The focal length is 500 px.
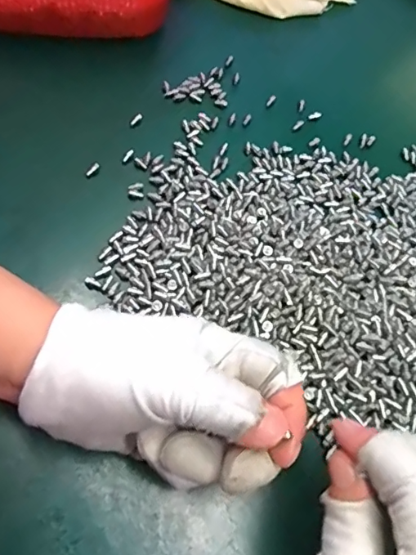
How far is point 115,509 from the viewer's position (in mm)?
261

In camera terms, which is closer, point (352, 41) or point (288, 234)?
point (288, 234)

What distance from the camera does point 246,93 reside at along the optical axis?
1.220 ft

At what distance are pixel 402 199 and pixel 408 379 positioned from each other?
0.130 meters

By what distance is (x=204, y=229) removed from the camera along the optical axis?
315 millimetres

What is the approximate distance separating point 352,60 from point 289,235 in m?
0.190

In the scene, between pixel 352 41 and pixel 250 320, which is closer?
pixel 250 320

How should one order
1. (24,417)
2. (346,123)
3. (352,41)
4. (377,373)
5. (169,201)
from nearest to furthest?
(24,417) → (377,373) → (169,201) → (346,123) → (352,41)

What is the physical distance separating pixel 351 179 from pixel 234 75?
0.124m

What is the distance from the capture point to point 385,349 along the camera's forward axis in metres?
0.292

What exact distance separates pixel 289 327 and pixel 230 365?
0.077 m

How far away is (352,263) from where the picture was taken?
1.042ft

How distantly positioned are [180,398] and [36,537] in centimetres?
11.1

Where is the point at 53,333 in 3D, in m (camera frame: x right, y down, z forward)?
(-0.064, 0.022, 0.214)

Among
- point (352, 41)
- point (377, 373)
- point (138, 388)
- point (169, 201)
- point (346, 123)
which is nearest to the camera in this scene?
point (138, 388)

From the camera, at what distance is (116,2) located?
32.9 centimetres

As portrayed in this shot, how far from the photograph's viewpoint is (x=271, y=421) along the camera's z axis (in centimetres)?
21.3

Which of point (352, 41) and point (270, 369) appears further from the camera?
point (352, 41)

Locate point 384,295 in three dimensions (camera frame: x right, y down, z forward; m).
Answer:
(0.109, 0.010, 0.312)

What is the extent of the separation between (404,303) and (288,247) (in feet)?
0.256

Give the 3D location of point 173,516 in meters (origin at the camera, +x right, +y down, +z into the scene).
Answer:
(-0.016, 0.114, 0.264)

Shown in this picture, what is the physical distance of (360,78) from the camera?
0.393m

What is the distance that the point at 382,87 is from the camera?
392 millimetres
